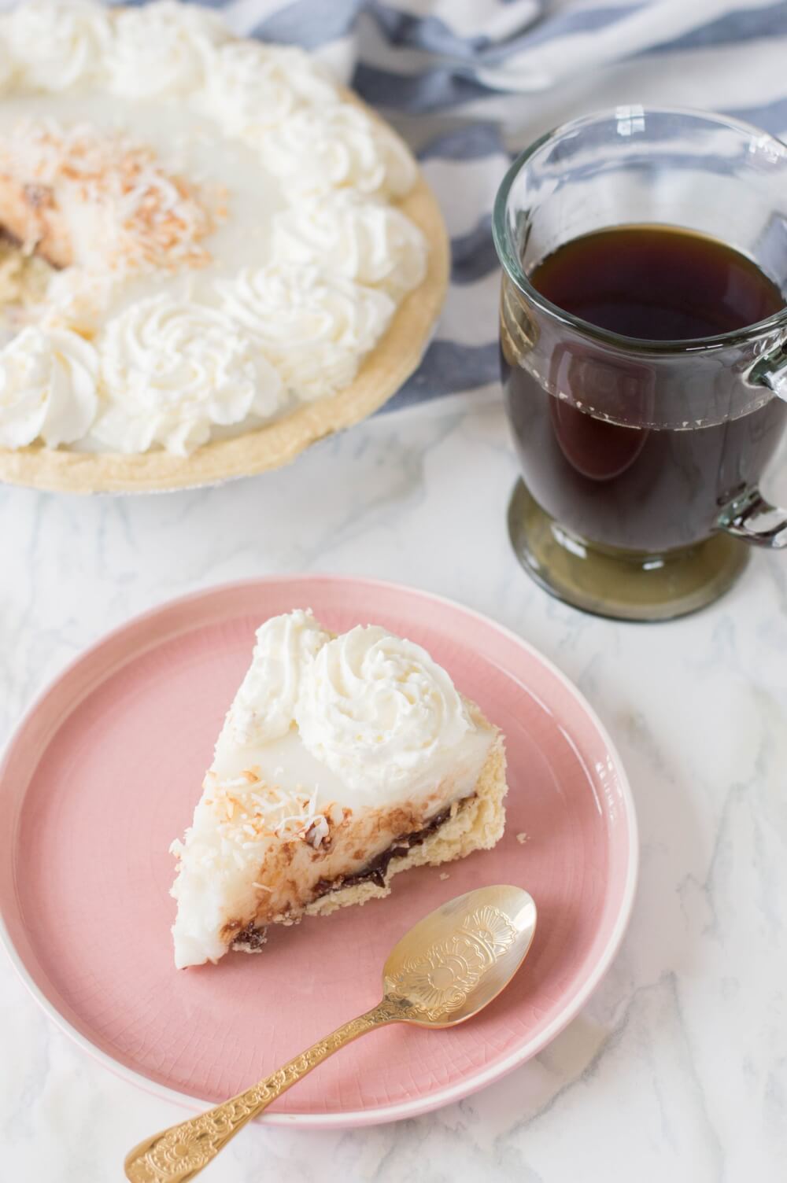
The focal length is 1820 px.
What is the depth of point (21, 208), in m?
0.677
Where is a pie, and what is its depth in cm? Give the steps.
Position in the image: (331, 783)
Edges: (175, 936), (445, 673)
Size in pixels = √((445 − 175)² + (936 − 673)²) = 377 px
Actual size ≈ 10.6 cm
Distance = focal length × actual size ÷ size in pixels = 1820 × 10.6 ÷ 377 = 51.2 cm
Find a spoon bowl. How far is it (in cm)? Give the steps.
Position in the image: (460, 956)
Edges: (401, 1016), (530, 896)
Size in pixels = √((530 − 401)² + (1016 − 896)²) = 176 px
Actual size ≈ 4.8 cm
Distance = focal length × actual size ÷ size in pixels = 1820 × 4.8 ÷ 176 = 49.6 cm
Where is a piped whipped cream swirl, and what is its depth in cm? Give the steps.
Position in the image: (178, 377)
Edges: (105, 384), (272, 370)
Size in pixels = √((272 − 105)² + (384 − 370)²) = 168 px
Actual size ≈ 5.5 cm
Distance = focal length × actual size ÷ size in pixels = 1820 × 5.5 ÷ 168 = 59.6 cm
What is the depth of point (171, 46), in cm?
69.1
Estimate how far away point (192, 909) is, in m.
0.497
